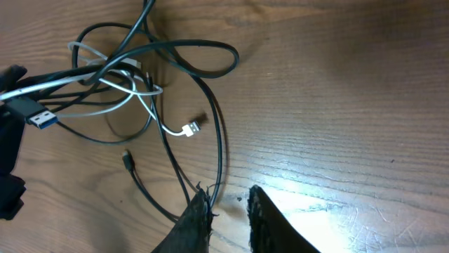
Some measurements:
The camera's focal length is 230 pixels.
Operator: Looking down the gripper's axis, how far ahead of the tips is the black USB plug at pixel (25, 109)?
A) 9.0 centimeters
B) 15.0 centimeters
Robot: A
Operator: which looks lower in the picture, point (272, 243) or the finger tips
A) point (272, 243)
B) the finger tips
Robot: A
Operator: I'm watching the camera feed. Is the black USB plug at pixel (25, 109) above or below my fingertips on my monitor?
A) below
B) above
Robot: B
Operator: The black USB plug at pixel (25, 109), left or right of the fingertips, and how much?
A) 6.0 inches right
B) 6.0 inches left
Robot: B
